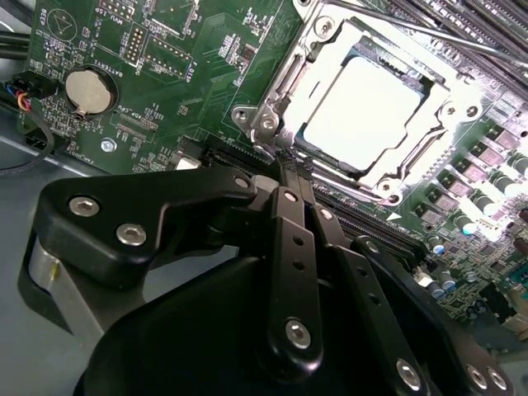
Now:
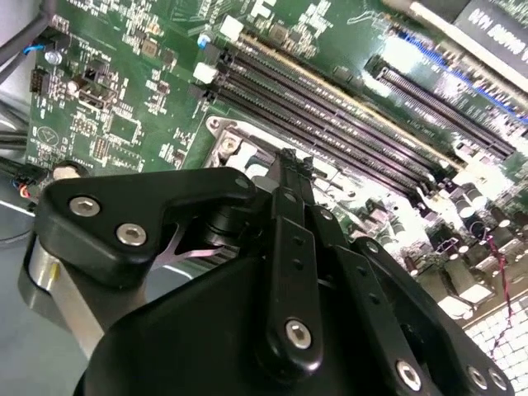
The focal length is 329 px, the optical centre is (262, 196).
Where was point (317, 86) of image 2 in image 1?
out of view
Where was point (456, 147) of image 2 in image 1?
out of view
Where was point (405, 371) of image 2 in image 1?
on the gripper
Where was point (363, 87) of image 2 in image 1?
out of view
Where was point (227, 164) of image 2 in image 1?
[318, 58]
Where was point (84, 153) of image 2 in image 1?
[112, 52]
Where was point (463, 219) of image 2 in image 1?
out of view
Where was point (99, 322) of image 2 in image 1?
on the gripper
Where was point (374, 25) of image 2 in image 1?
out of view
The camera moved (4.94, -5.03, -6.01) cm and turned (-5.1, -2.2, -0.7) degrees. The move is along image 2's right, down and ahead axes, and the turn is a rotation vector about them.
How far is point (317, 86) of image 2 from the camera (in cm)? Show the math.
Match in image 1: out of view, so can't triangulate
Estimated depth ≈ 16.3 cm
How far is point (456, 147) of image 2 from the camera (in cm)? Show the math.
Match in image 1: out of view, so can't triangulate
Estimated depth ≈ 18.3 cm
